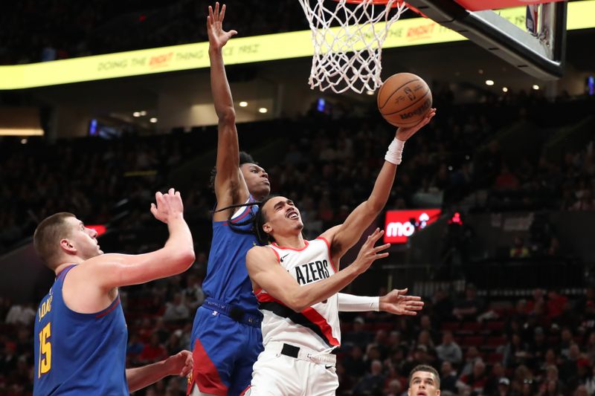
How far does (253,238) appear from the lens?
4863 mm

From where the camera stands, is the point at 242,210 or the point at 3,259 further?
the point at 3,259

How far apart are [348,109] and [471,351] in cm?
1227

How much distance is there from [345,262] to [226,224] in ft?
30.3

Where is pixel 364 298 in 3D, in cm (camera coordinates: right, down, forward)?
(35, 53, 473)

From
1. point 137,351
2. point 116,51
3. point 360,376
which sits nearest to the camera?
point 360,376

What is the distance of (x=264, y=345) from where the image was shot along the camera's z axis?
4.46 meters

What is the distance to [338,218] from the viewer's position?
608 inches

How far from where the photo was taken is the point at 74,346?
11.6 feet

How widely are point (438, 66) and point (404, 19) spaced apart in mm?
4715

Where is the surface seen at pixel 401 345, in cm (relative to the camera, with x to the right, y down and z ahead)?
(137, 194, 1173)

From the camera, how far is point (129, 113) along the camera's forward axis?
27094 millimetres

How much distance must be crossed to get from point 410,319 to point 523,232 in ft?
9.93

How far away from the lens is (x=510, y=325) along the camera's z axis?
1190 cm

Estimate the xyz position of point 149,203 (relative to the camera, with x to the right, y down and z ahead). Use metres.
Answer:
(-3.31, 0.12, 19.83)

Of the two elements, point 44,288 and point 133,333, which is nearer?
point 133,333

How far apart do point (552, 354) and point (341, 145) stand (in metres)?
9.24

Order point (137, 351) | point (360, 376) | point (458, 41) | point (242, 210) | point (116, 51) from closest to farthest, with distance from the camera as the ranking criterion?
point (242, 210), point (360, 376), point (137, 351), point (458, 41), point (116, 51)

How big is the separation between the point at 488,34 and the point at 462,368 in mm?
6753

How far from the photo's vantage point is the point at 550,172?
1519cm

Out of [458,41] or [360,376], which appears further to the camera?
[458,41]

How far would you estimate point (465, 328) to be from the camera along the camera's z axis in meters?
12.4

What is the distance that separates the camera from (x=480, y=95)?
74.5 feet
